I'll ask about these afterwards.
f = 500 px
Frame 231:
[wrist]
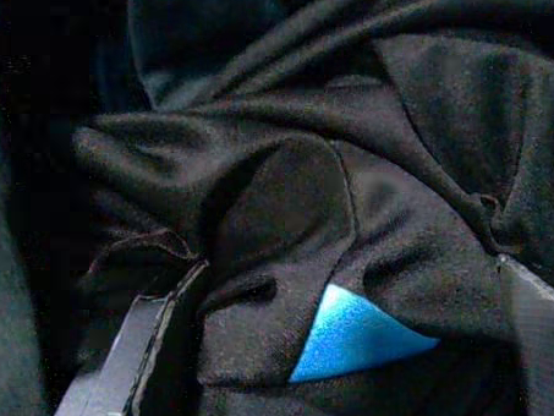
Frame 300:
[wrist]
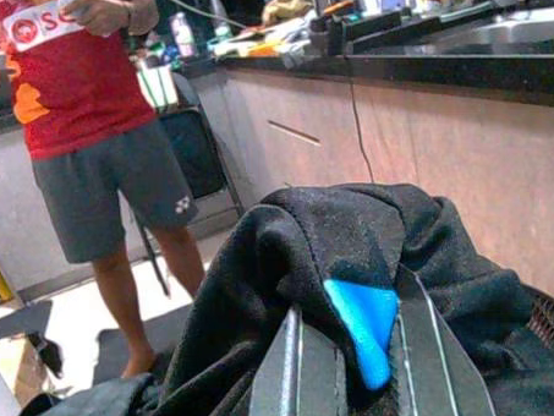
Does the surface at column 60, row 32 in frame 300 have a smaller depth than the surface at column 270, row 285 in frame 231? nope
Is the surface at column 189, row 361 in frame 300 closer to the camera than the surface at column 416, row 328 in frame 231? nope
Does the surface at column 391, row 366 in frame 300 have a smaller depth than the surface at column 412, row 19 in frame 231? yep
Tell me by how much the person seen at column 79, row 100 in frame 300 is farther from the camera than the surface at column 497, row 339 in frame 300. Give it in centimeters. ~103.0 cm
